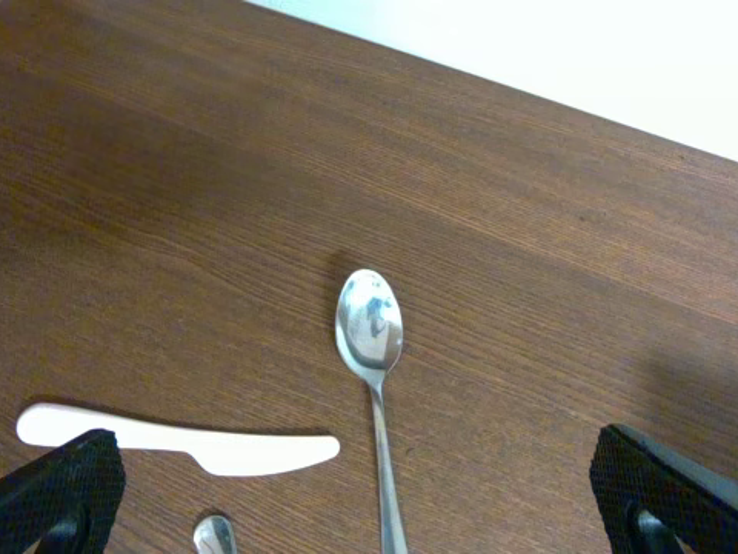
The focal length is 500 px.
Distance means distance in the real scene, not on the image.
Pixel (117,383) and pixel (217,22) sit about 31.8 centimetres from each other.
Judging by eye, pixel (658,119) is 39.6 centimetres from the camera.
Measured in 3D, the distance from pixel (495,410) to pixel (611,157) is 22.6 centimetres.
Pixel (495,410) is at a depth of 29.8 centimetres.
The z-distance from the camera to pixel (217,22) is 43.0 centimetres.
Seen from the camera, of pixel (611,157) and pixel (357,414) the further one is pixel (611,157).
